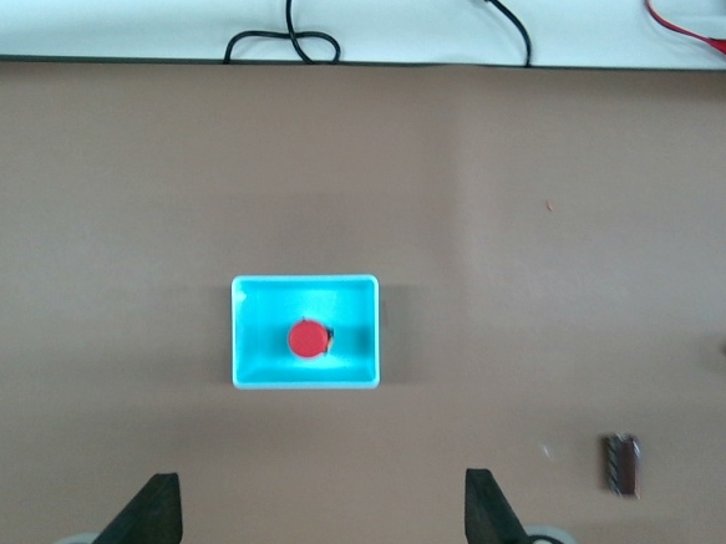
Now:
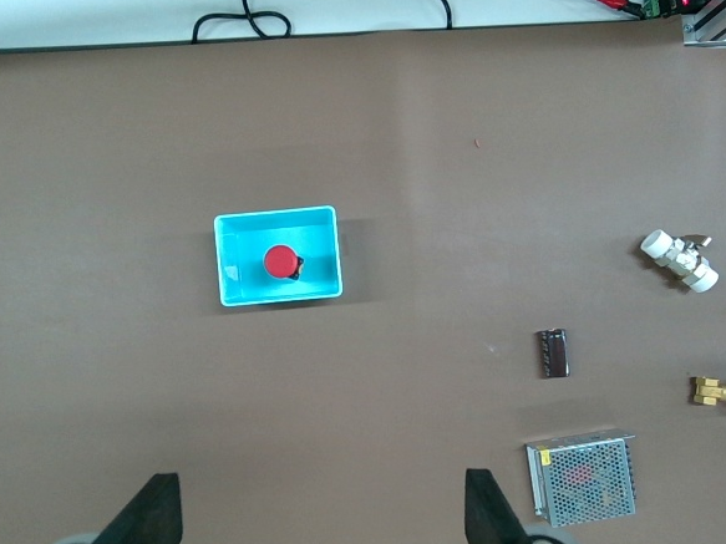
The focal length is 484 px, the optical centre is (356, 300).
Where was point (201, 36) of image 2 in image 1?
[234, 56]
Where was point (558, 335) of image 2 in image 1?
[628, 442]
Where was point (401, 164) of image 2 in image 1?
[457, 224]
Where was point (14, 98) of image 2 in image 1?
[15, 113]
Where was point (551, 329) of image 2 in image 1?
[619, 434]
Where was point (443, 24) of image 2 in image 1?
[521, 60]
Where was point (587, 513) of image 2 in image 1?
out of view
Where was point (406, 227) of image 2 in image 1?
[457, 299]
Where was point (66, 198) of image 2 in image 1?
[64, 233]
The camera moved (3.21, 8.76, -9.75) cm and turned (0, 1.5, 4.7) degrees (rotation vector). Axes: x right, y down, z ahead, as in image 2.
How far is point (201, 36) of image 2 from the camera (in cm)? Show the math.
Same point in image 1: (234, 56)
Lens distortion: small
Corrected for the turn = (234, 56) rotated by (0, -1.5, -4.7) degrees = (201, 66)
Disparity in y = 66 - 36 = 30 px
Pixels from centre = 66 - 300 = -234 px
Depth = (focal length * move down - pixels from centre * move ahead) / disparity = (484 * 8.76 - (-234) * (-9.75)) / 30 = (4239.84 - 2281.5) / 30 = 1958.34 / 30 = 65.3 cm
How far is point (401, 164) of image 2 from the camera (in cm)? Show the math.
Same point in image 1: (457, 224)
Lens distortion: small
Corrected for the turn = (457, 224) rotated by (0, -1.5, -4.7) degrees = (437, 217)
Disparity in y = 217 - 164 = 53 px
Pixels from centre = 217 - 300 = -83 px
Depth = (focal length * move down - pixels from centre * move ahead) / disparity = (484 * 8.76 - (-83) * (-9.75)) / 53 = (4239.84 - 809.25) / 53 = 3430.59 / 53 = 64.7 cm
